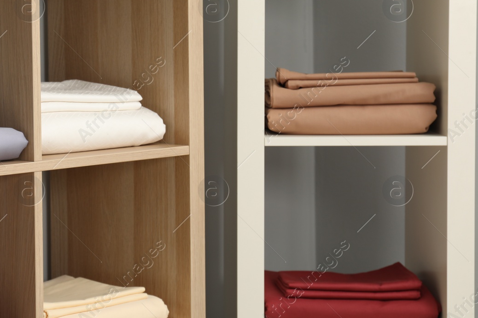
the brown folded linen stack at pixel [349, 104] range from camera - 213 cm.
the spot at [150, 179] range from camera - 212 cm.
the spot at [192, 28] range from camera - 204 cm.
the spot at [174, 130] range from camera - 208 cm.
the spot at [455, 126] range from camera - 209 cm.
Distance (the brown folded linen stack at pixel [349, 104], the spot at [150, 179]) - 39 cm.
